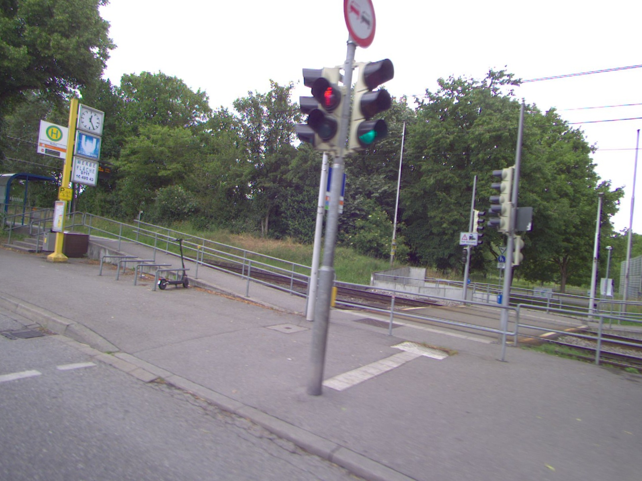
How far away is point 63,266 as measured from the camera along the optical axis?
11284mm

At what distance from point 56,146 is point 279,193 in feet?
52.9

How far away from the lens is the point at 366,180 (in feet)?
87.2

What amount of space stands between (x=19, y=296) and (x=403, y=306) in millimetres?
11536

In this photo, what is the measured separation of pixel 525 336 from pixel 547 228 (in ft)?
40.5

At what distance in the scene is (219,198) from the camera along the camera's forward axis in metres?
30.9

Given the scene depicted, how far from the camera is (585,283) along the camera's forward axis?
57.9m

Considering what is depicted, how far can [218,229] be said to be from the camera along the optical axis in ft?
98.1

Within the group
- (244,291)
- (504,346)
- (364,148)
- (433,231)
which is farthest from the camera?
(433,231)

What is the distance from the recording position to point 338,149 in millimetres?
3931

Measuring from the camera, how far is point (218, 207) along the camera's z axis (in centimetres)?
2990

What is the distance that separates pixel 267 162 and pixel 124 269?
14.5 m

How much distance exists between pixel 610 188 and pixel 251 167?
81.2ft

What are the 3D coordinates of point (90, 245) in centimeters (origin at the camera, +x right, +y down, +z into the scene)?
(-819, 17, 1407)

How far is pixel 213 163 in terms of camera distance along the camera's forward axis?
2839cm

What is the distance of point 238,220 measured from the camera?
96.2 ft

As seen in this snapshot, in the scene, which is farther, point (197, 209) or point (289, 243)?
point (197, 209)

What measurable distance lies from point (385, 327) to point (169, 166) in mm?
28781

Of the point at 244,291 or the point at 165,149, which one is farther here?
the point at 165,149

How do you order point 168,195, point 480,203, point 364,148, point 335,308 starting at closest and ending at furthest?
point 364,148 → point 335,308 → point 480,203 → point 168,195

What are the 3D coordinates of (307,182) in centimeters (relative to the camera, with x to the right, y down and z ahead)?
(-82, -339, 2407)

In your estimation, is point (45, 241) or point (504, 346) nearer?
point (504, 346)

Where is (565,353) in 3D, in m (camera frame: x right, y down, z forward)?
(5.42, 2.42, 8.72)
